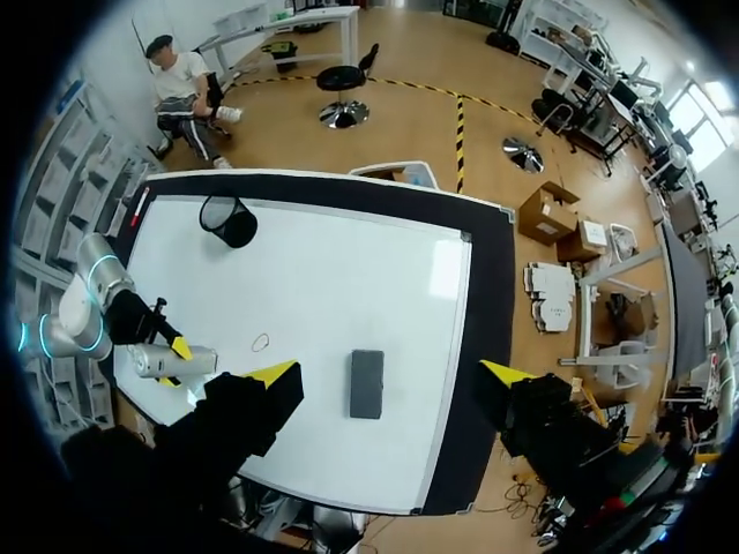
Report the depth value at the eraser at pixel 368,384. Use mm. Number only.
344
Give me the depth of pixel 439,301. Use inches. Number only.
16.4
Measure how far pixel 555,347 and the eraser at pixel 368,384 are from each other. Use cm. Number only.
138.1
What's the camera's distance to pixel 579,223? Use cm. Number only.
106.1
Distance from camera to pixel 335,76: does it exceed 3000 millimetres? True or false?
false
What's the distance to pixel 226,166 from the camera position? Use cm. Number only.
132.0
